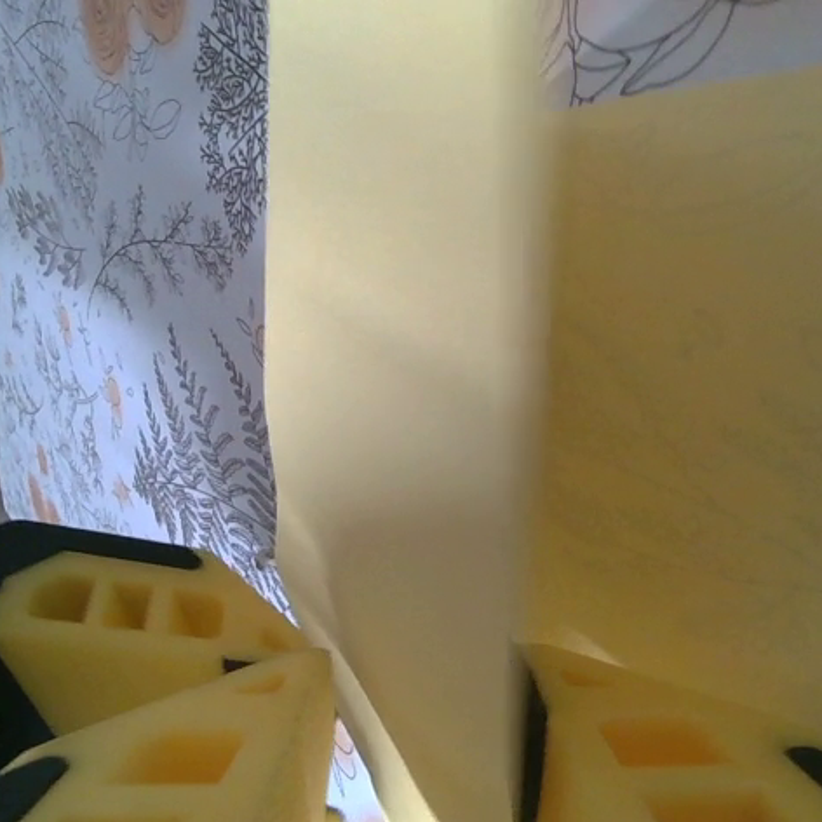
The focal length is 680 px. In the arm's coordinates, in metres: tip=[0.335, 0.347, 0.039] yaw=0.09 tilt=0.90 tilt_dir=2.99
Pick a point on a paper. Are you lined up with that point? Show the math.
Paper: at (401, 349)
Spot straight below the gripper: (434, 670)
Offset right in the image ~ -0.012 m
Offset up in the image ~ 0.043 m
Image right, in the arm's axes = (cos(yaw), sin(yaw)) = (cos(0.09), sin(0.09)) = (0.996, 0.090)
Image up, in the arm's axes = (-sin(yaw), cos(yaw)) = (-0.090, 0.996)
Move = offset right * image right + offset up * image up = -0.012 * (0.996, 0.090) + 0.043 * (-0.090, 0.996) = (-0.016, 0.042) m
New position = tip + move = (0.335, 0.347) + (-0.016, 0.042) = (0.319, 0.389) m
Distance to move = sqrt((-0.016)**2 + 0.042**2) = 0.045 m
Lined up (within 0.02 m)? 0.045 >= 0.02, so no
